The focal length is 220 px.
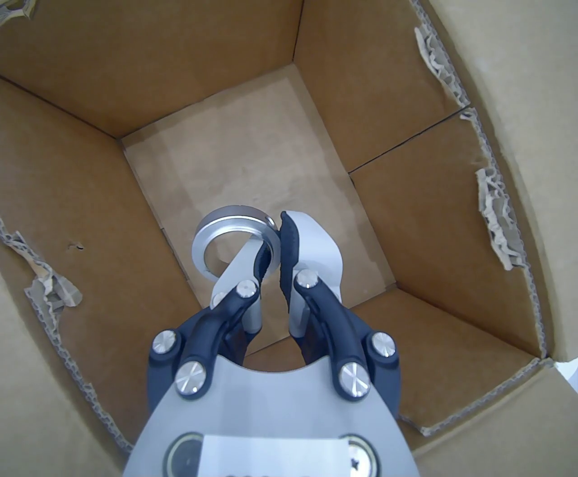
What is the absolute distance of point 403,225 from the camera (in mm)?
190

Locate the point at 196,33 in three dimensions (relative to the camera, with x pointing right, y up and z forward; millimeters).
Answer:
(-62, 147, 153)

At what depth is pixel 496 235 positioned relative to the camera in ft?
0.339

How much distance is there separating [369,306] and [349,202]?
0.120 meters

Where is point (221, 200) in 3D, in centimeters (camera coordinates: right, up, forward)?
(-6.6, 3.3, 24.1)

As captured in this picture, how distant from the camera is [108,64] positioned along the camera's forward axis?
0.145 meters

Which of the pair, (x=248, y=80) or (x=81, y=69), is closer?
(x=81, y=69)

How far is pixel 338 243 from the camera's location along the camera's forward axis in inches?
9.87

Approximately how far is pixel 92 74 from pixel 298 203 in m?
0.203

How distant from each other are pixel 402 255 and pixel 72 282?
257 millimetres

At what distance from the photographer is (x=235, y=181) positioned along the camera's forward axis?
24.1 centimetres

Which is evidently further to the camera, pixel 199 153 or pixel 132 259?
pixel 199 153

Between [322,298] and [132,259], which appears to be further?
[132,259]

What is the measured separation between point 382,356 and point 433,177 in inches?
4.74

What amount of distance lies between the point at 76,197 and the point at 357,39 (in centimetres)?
21.8

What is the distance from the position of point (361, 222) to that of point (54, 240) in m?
0.258

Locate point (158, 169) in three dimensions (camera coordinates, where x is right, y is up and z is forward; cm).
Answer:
(-13.3, 6.7, 23.5)

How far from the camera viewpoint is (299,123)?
241mm

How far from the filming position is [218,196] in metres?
0.241

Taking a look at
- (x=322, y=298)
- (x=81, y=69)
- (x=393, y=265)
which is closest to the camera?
(x=322, y=298)

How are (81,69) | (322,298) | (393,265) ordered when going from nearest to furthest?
(322,298), (81,69), (393,265)

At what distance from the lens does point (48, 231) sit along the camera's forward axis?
0.370 ft

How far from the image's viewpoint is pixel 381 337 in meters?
0.070
